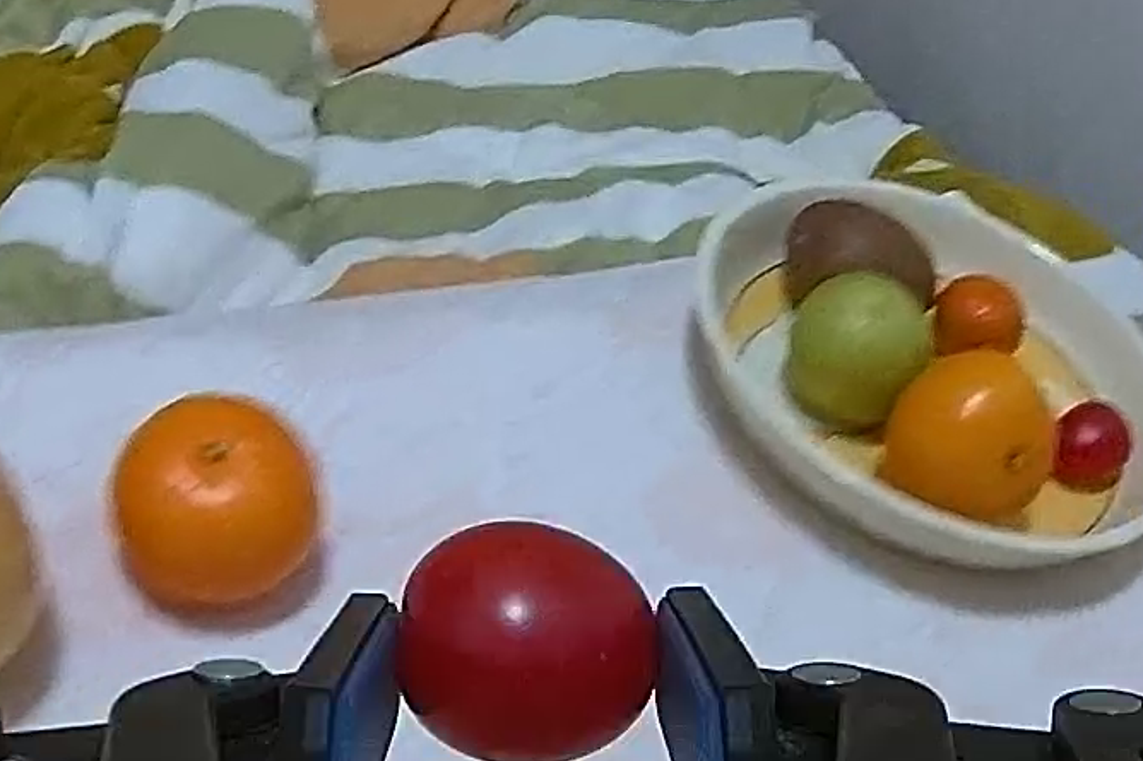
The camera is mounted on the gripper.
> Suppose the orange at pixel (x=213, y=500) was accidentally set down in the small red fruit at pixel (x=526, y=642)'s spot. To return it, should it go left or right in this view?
Left.
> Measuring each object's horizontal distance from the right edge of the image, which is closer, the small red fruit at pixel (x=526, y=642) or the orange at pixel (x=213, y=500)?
The small red fruit.
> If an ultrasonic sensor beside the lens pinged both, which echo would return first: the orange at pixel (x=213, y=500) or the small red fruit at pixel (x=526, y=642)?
The small red fruit.
